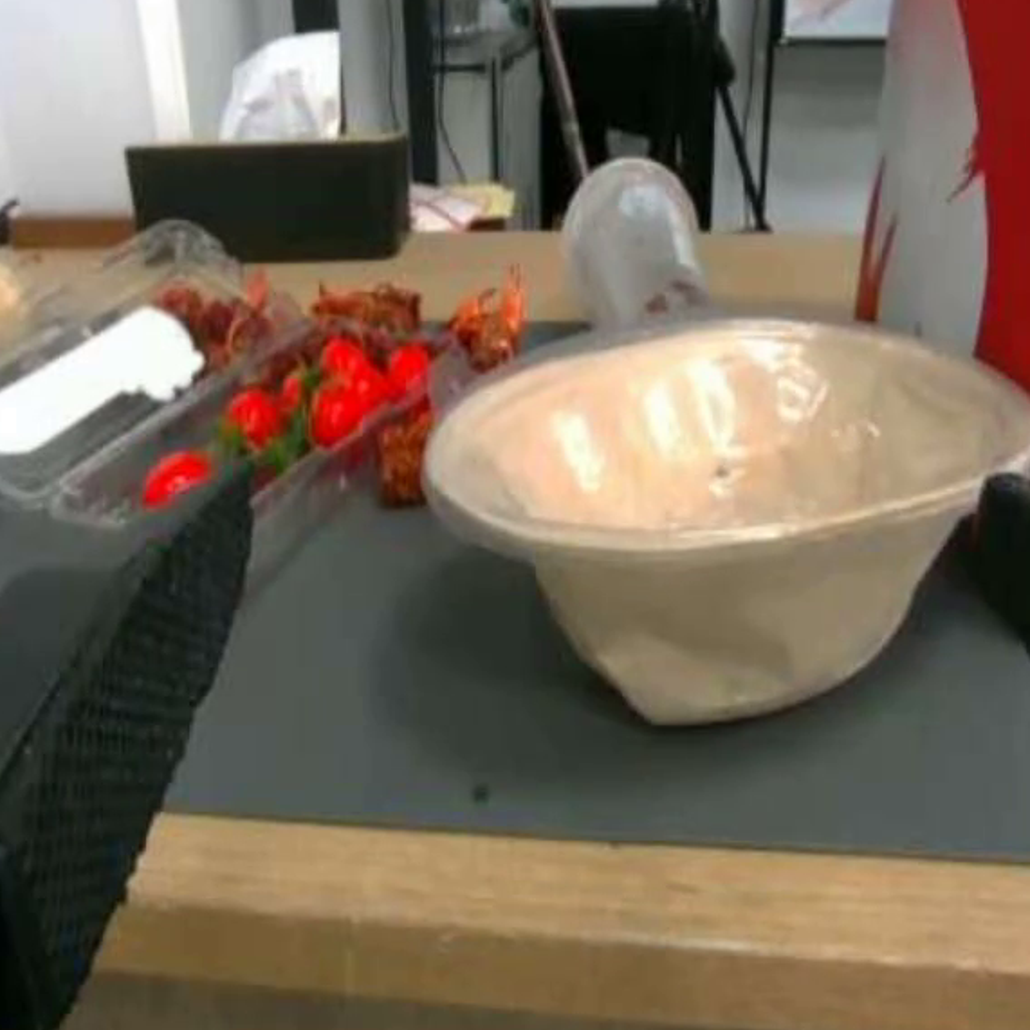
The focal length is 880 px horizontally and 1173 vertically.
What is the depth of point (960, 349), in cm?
36.4
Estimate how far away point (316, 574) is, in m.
0.362
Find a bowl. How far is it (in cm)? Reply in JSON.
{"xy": [731, 498], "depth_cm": 34.3}
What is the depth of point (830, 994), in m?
0.219
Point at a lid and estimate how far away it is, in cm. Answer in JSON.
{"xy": [40, 390], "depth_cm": 42.1}
